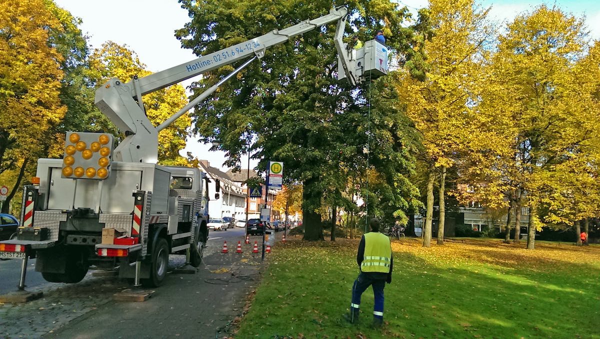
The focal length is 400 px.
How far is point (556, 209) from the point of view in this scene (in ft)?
65.1

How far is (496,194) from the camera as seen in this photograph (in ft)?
67.9

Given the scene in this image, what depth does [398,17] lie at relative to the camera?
19891 millimetres

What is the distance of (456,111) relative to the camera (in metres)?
19.9

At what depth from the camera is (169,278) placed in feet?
32.7

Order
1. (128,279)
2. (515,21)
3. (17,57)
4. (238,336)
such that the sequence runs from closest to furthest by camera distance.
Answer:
(238,336) < (128,279) < (17,57) < (515,21)

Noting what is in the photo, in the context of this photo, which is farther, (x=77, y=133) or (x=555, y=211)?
(x=555, y=211)

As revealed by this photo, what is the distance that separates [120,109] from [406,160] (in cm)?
1299

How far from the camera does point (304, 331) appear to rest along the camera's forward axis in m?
5.57

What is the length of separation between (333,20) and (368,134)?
5.01 meters

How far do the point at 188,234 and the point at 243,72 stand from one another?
383 inches

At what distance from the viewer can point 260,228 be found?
117 ft

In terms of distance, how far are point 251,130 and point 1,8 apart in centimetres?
1434

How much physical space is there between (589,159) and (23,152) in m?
29.5

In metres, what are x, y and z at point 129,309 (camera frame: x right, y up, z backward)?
(-2.93, -2.40, -6.77)

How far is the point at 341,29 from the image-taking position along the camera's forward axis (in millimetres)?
13406

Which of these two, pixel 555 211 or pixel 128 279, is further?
pixel 555 211

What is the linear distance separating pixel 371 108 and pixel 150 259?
11830 mm

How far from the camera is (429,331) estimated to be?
5.87 m

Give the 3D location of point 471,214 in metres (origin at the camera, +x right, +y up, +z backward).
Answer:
(25.75, -6.82, -59.22)

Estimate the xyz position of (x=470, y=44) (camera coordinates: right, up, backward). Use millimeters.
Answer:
(9112, 6717, -21141)

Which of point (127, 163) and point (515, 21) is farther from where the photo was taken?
point (515, 21)

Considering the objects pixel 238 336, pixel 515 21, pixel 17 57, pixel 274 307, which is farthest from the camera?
pixel 515 21
